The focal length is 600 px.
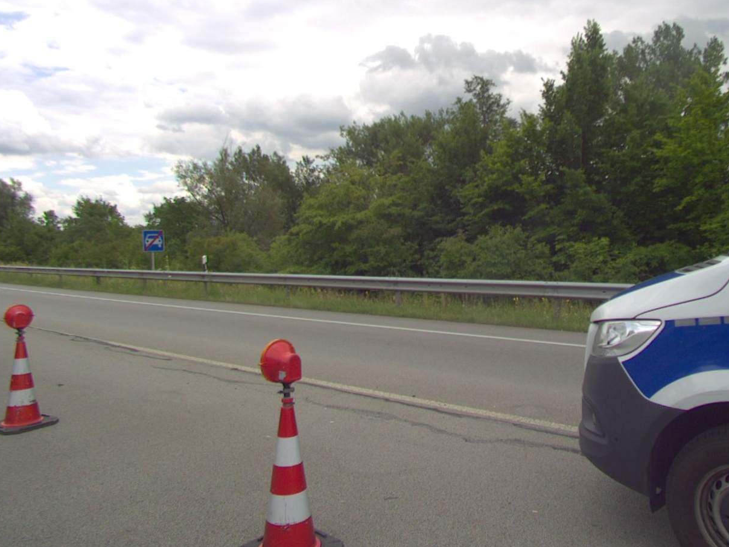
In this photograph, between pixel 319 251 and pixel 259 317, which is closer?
pixel 259 317

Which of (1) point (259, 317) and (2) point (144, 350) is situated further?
(1) point (259, 317)

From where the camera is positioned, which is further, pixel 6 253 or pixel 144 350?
pixel 6 253

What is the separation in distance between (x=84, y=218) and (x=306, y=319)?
5570cm

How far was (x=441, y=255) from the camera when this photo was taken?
19597 millimetres

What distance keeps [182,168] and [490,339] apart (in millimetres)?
48277

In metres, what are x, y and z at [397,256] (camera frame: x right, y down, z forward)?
(1.11, -0.52, 19.80)

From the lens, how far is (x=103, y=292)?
2318 centimetres

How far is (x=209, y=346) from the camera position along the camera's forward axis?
9765mm

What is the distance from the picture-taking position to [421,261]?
2241cm

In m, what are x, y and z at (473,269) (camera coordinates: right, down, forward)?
(2.94, -0.09, 16.04)

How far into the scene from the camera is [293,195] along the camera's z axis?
3045 inches

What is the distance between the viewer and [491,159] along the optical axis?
743 inches

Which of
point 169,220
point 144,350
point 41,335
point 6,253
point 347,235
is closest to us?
point 144,350

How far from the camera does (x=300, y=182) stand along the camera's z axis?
3178 inches

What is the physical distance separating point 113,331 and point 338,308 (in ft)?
15.7

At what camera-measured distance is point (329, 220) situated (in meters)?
21.1

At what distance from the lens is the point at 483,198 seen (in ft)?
61.8

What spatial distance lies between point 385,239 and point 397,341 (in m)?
9.91

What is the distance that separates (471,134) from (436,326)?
11760mm

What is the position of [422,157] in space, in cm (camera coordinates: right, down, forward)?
(222, -432, 2293)

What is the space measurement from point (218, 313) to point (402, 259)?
794cm

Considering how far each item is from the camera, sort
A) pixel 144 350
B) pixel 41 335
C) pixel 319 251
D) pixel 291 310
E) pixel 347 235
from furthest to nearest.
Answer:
pixel 319 251 → pixel 347 235 → pixel 291 310 → pixel 41 335 → pixel 144 350
